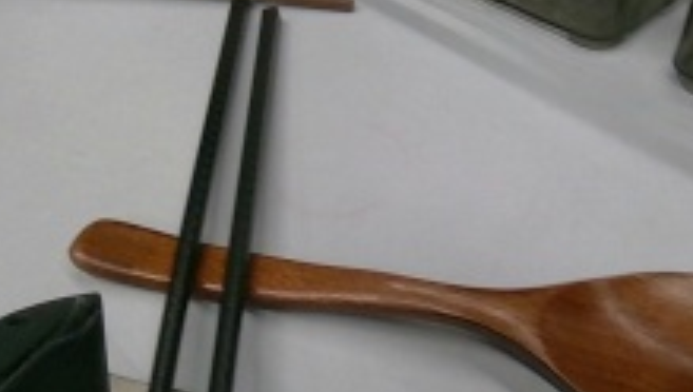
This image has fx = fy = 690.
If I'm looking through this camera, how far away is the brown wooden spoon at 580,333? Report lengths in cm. 13.9cm
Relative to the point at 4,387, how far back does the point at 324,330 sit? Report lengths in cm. 9.4cm
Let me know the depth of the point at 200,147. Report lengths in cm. 20.3cm
